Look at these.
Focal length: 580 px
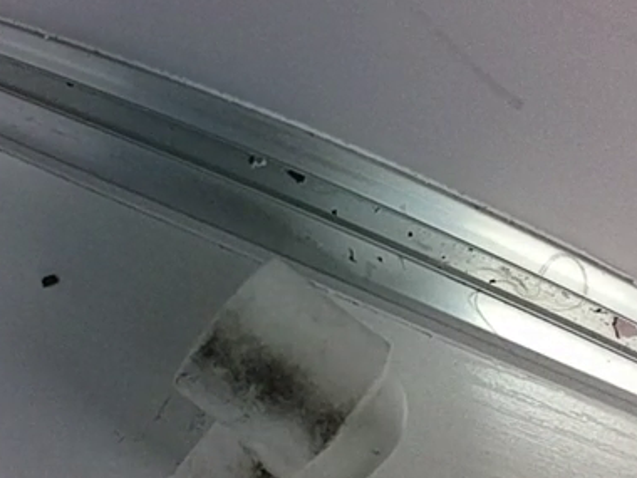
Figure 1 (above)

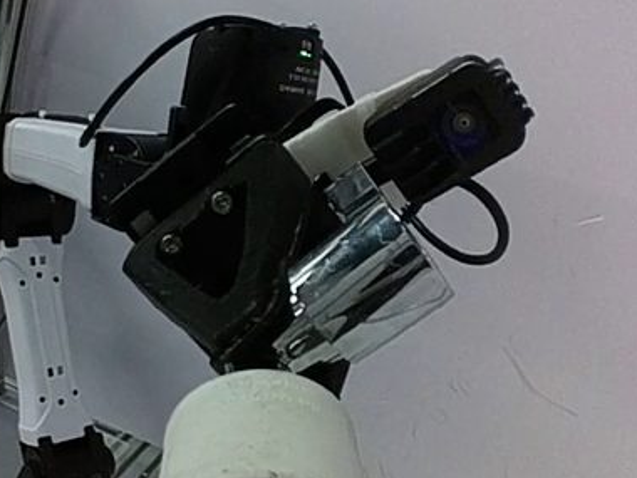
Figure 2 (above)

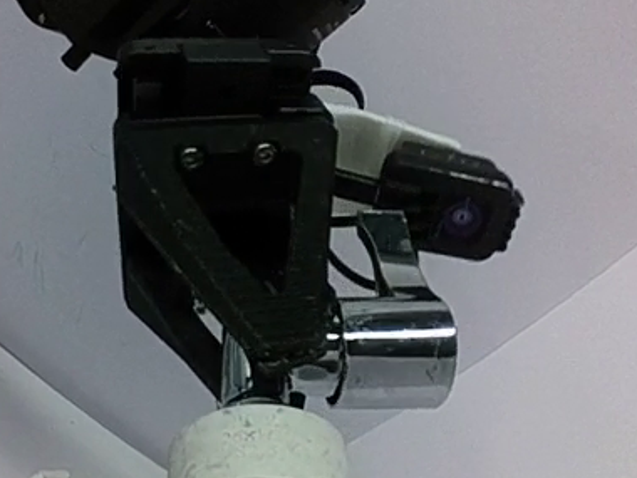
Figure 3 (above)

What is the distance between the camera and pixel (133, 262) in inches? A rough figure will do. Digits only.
7

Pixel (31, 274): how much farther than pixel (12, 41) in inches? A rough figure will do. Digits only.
5

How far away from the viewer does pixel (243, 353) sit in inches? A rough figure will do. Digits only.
5

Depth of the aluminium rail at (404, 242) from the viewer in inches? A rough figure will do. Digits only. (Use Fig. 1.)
5

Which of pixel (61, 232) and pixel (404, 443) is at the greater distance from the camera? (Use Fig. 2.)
pixel (404, 443)

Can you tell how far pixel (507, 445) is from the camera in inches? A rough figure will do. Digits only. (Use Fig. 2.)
23

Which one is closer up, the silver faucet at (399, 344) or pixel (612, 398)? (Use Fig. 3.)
silver faucet at (399, 344)

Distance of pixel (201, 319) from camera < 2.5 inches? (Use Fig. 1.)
No.

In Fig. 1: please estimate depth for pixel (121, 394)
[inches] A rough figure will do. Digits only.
5

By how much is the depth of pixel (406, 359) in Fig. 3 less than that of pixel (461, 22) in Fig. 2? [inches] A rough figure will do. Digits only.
15

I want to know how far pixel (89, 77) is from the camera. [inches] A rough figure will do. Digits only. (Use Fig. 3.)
21

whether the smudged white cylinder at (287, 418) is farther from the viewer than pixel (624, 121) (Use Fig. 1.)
No.

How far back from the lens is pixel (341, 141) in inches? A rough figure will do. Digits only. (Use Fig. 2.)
8

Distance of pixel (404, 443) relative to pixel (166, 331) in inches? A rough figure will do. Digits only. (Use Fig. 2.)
12

